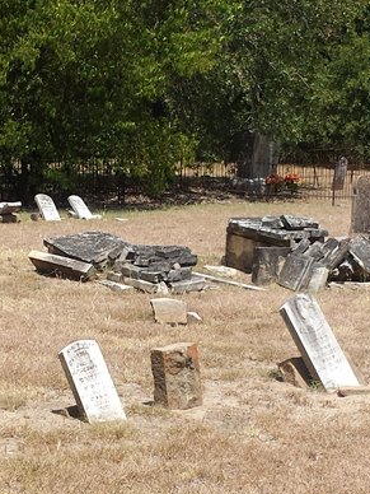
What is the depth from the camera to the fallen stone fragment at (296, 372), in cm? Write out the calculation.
Opposite edges: (289, 358), (305, 388)
Real size parallel to the image plane ≈ 29.4 cm
Apparent size = √((305 - 289)² + (388 - 358)²) = 34 px
Focal length ≈ 950 px
Distance from the camera = focal length × real size / apparent size = 950 × 29.4 / 34 = 821.5 cm
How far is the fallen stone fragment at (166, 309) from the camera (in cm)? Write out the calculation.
Opposite edges: (151, 311), (187, 311)
Real size parallel to the image plane ≈ 38.3 cm
Apparent size = 187 - 151 = 36 px
Distance from the camera = focal length × real size / apparent size = 950 × 38.3 / 36 = 1010.7 cm
